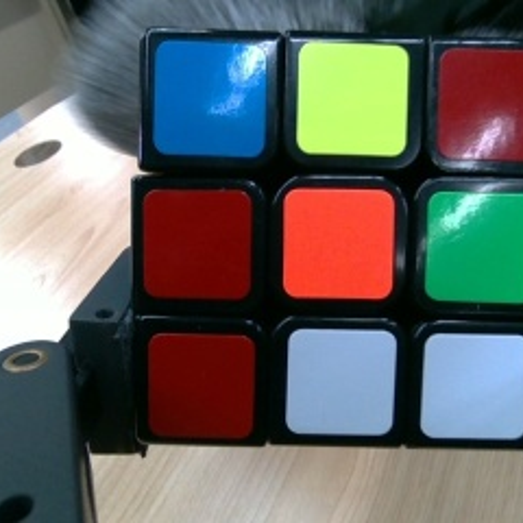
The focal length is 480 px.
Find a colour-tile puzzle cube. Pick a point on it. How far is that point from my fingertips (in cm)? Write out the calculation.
Where the fingertips would meet: pixel (307, 269), depth ≈ 11.2 cm
Colour-tile puzzle cube: pixel (341, 199), depth ≈ 7.0 cm
Ahead = object depth − fingertip depth = 7.0 − 11.2 = -4.2 cm
Right of the fingertips ≈ 0.1 cm
Down from the fingertips ≈ -1.1 cm
Total distance = √(ahead² + right² + down²) = √((-4.2)² + 0.1² + (-1.1)²) = 4.3 cm
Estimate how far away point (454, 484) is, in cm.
16.8
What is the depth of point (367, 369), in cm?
7.3
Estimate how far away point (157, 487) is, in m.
0.191
